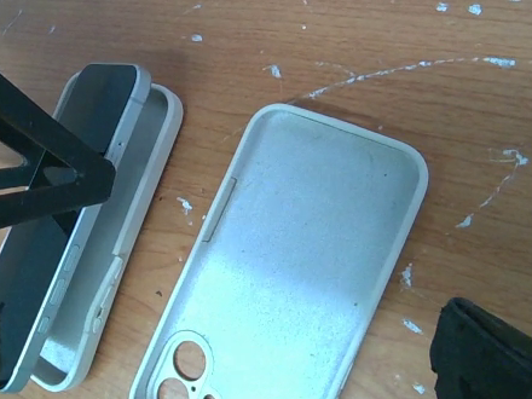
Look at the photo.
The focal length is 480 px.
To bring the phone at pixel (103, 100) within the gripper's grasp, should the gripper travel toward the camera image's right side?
no

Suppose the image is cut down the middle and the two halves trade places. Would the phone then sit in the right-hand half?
yes

